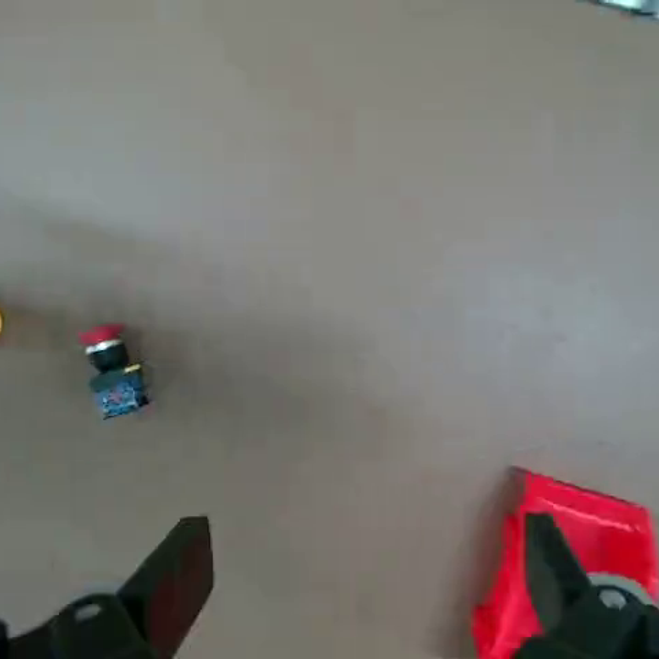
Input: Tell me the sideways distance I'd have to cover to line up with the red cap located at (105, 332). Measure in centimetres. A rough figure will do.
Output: 24 centimetres to the left
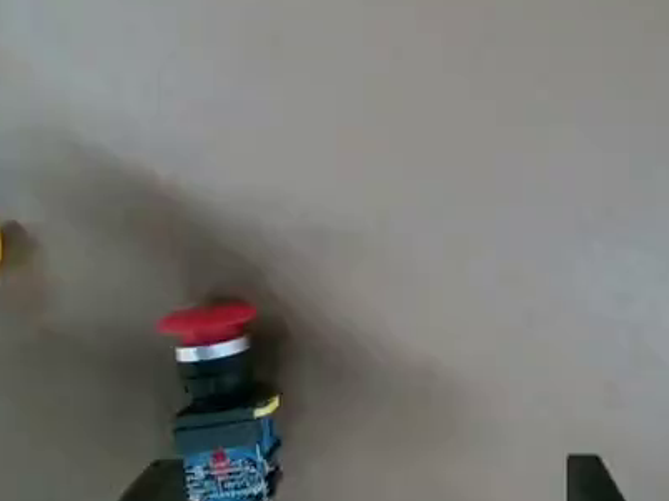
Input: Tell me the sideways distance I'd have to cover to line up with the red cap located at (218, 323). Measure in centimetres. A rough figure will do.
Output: 7 centimetres to the left
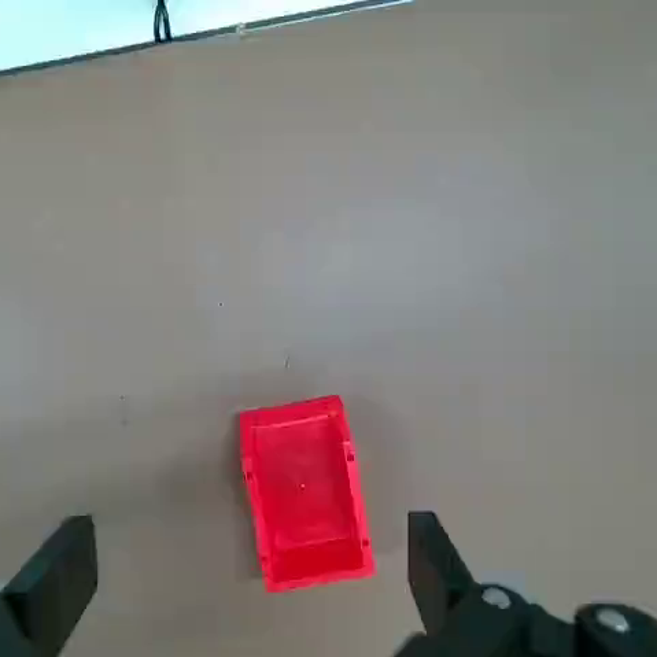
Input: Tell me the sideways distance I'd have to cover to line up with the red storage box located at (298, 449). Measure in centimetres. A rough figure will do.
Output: 2 centimetres to the right
